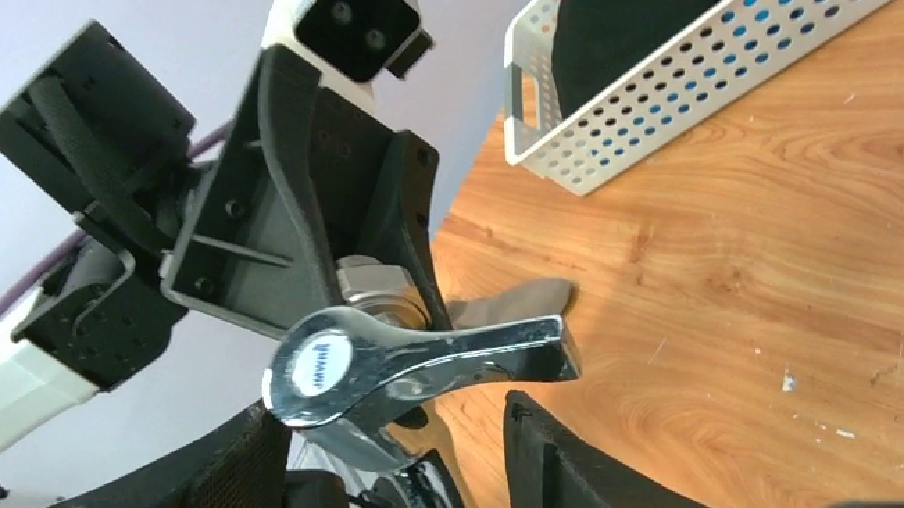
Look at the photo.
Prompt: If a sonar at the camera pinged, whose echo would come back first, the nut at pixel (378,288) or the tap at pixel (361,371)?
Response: the tap

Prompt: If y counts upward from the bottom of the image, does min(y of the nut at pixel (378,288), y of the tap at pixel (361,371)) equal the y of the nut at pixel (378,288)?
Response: no

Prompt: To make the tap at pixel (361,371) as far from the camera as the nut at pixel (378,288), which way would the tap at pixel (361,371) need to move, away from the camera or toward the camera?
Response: away from the camera

